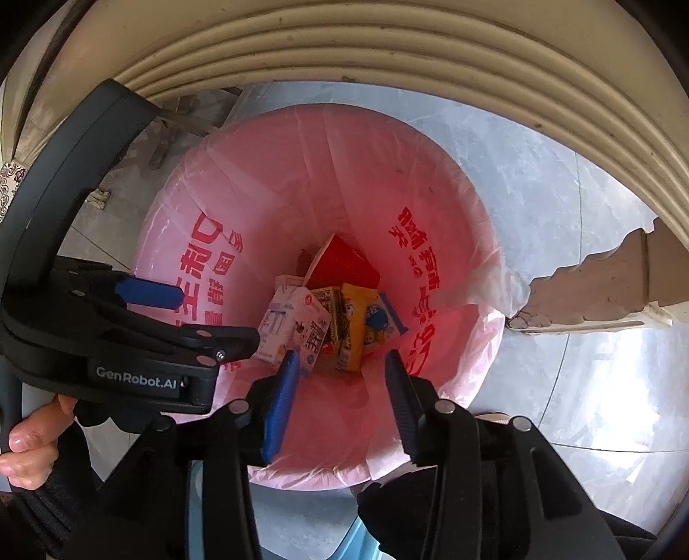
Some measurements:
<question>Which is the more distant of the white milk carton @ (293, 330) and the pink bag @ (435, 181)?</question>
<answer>white milk carton</answer>
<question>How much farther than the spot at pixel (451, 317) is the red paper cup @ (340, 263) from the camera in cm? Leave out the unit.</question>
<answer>18.4</answer>
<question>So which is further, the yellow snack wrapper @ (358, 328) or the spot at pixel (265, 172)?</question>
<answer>yellow snack wrapper @ (358, 328)</answer>
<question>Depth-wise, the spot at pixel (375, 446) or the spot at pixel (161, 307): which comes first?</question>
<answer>spot at pixel (375, 446)</answer>
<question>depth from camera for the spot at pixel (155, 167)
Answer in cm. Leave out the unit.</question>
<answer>54.2</answer>
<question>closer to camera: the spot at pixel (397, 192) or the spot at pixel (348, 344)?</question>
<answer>spot at pixel (397, 192)</answer>
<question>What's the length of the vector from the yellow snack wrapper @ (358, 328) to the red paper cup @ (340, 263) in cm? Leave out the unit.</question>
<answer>8.9</answer>
